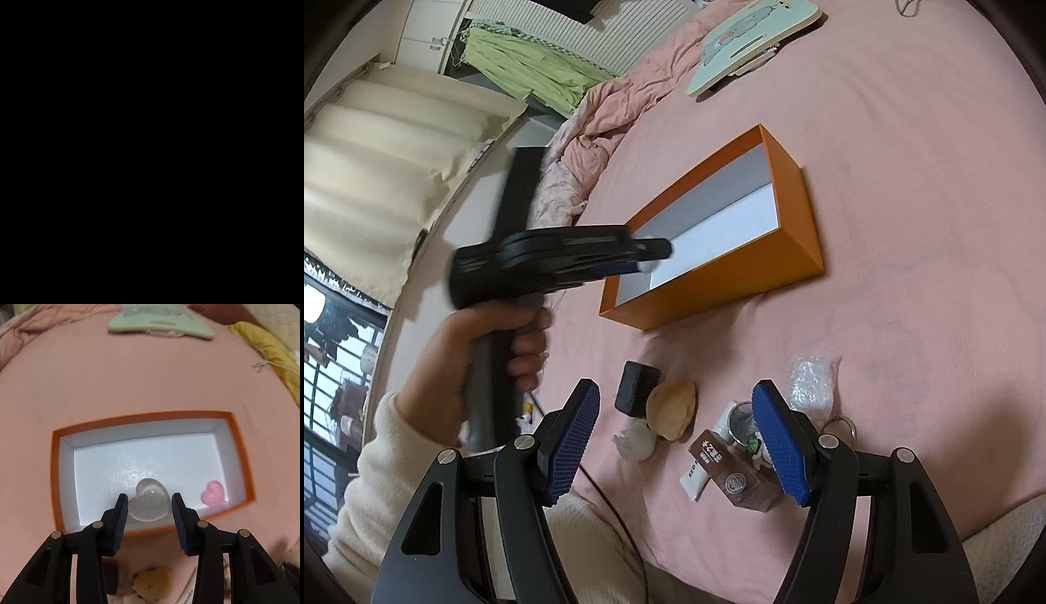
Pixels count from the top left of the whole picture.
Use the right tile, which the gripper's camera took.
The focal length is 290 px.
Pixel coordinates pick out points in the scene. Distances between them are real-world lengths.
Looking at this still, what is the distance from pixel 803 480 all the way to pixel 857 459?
0.059ft

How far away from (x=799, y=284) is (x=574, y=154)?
1.142m

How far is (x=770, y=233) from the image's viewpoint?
16.7 cm

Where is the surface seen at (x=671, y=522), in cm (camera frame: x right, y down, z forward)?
(-0.2, 18.4, 19.9)

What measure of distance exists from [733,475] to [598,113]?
4.332 feet

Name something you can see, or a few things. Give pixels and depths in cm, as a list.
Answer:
- tan shell [673, 406]: 23.6 cm
- pink bed [907, 232]: 13.8 cm
- black block [636, 388]: 28.9 cm
- brown packet [735, 479]: 13.5 cm

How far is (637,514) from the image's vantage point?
0.769 ft

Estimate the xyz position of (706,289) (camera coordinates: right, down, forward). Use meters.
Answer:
(0.027, -0.018, 0.234)

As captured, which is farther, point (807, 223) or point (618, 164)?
point (618, 164)

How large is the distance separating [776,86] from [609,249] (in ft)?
1.271

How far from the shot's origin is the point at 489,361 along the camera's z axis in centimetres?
16.8

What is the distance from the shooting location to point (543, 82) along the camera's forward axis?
1.035 meters

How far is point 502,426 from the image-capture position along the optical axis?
16.6cm

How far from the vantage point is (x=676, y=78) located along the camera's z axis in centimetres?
78.9

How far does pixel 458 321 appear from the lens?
15.1 centimetres

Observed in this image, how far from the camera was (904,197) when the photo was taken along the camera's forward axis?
143 mm

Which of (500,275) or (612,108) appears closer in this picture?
(500,275)
